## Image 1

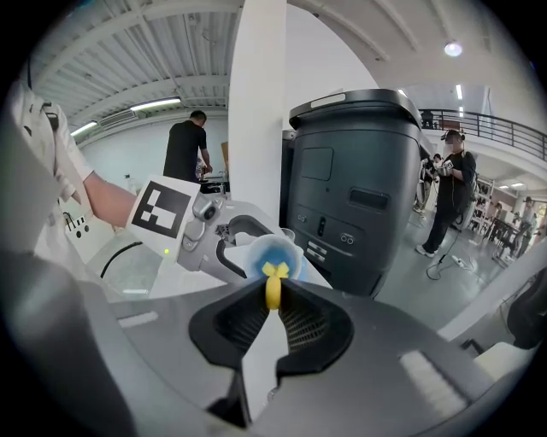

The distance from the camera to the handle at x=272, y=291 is 91 millimetres.
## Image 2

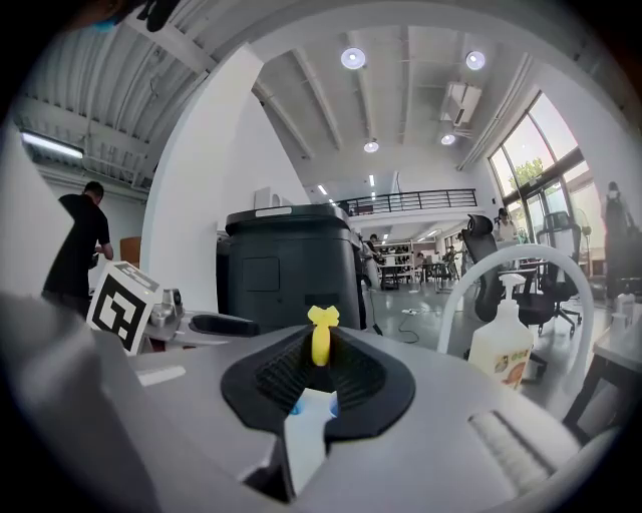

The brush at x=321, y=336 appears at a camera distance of 95 millimetres.
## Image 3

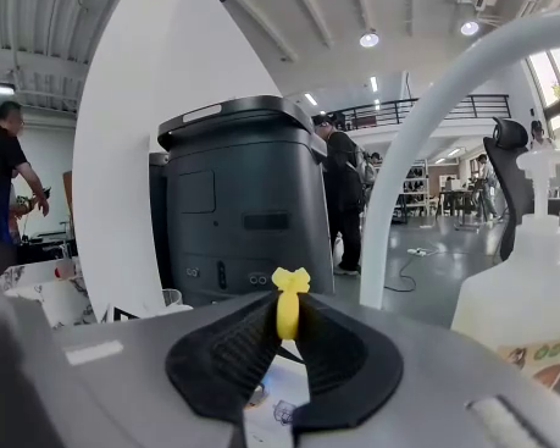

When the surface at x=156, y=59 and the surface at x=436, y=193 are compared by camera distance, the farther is the surface at x=436, y=193.
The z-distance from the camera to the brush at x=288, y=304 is 102 millimetres.
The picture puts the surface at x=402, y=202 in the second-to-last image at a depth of 5304 millimetres.
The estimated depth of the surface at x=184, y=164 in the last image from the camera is 526 millimetres.
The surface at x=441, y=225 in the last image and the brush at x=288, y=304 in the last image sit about 4434 millimetres from each other.
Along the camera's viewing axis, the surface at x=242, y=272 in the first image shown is 156 millimetres out.
